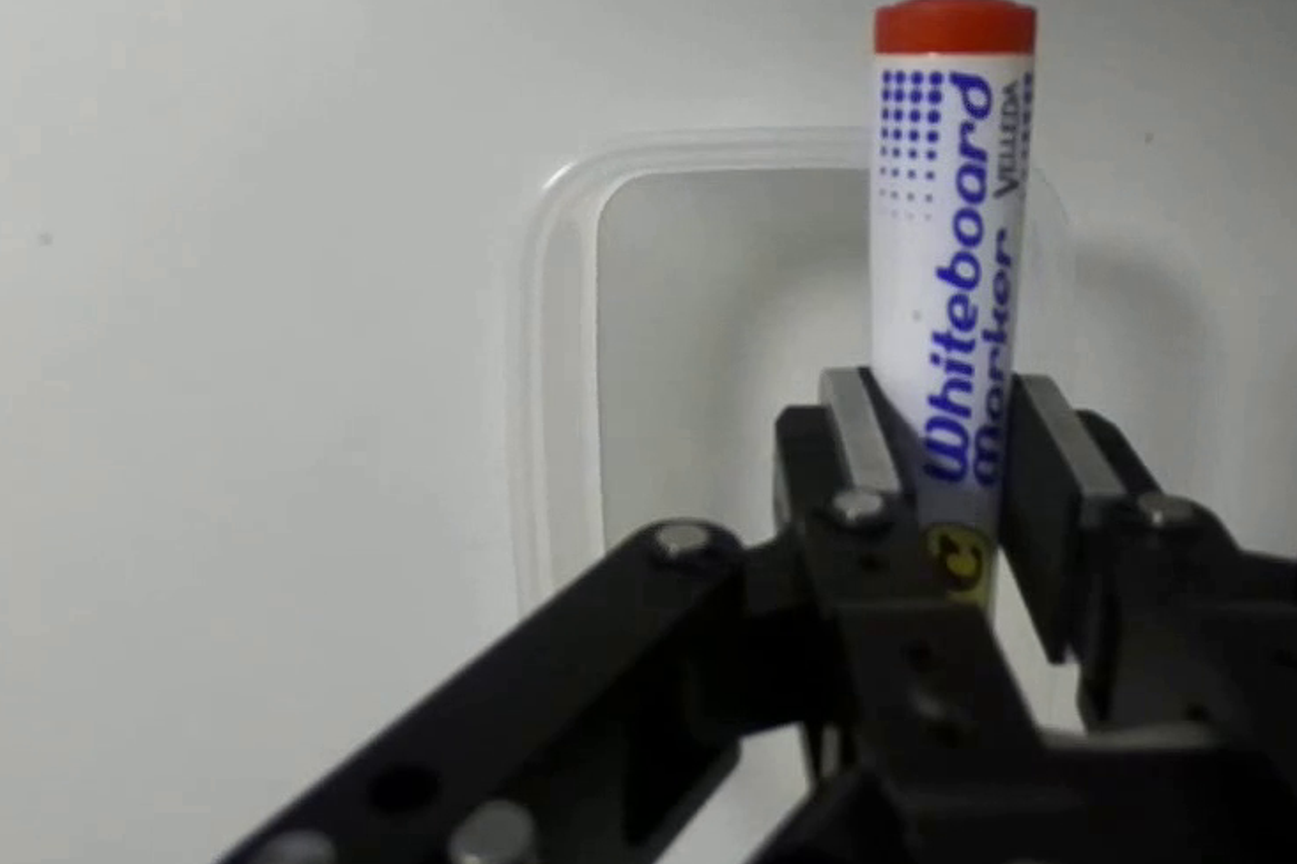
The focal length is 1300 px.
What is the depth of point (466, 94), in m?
0.289
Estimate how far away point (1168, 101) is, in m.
0.299
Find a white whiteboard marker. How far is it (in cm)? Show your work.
Position in the image: (947, 257)
Endpoints: (868, 266), (1020, 271)
Size in pixels = sqrt((1020 - 868)^2 + (271 - 266)^2) = 152 px
Real size ≈ 1.9 cm
Depth = focal length * real size / size in pixels = 1300 * 1.9 / 152 = 16.2 cm
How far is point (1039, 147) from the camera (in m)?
0.299
